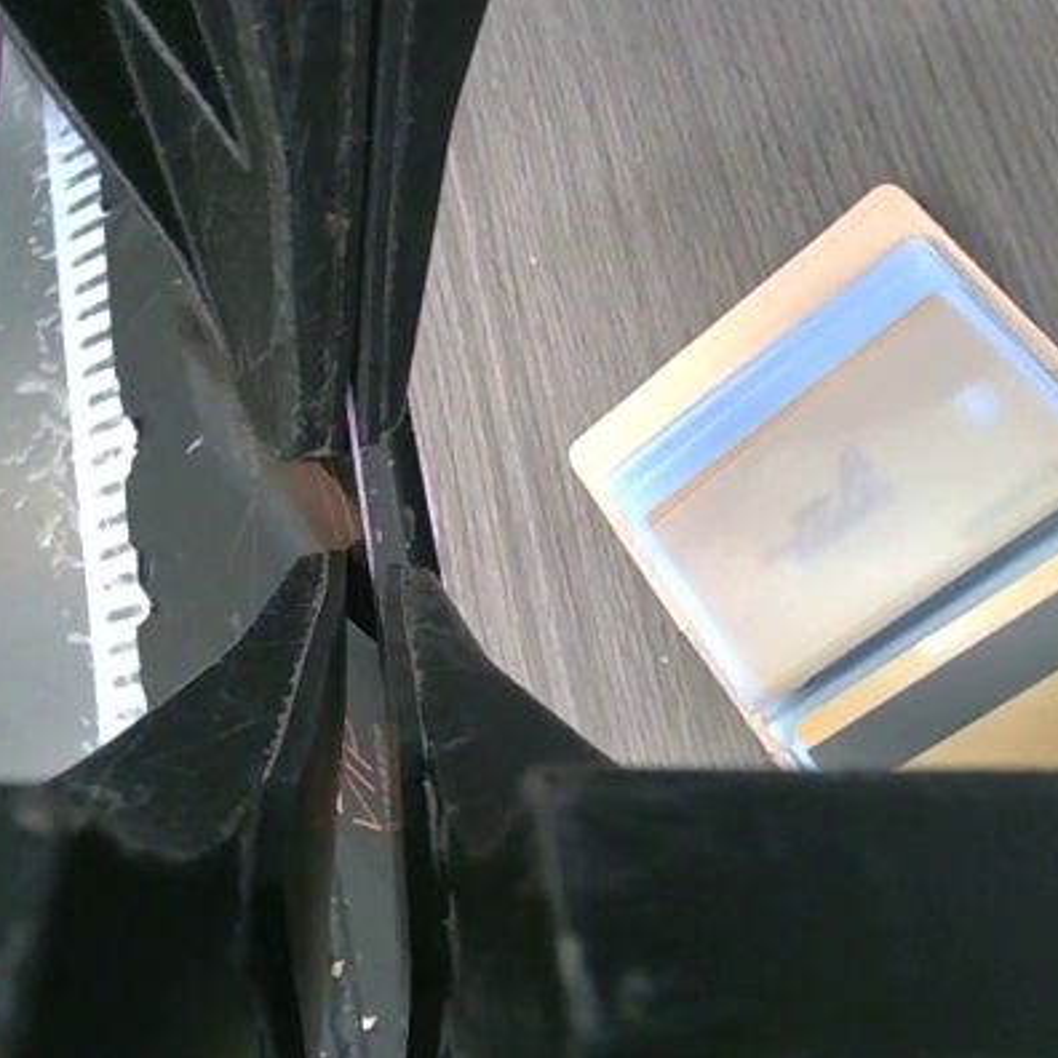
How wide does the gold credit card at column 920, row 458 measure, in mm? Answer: It measures about 52 millimeters.
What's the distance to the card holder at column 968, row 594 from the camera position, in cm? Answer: It's about 25 centimeters away.
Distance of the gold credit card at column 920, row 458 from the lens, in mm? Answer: Roughly 254 millimeters.
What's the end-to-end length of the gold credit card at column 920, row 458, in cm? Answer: close to 9 centimeters
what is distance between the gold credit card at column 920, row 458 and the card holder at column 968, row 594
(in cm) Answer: The distance is about 3 centimeters.
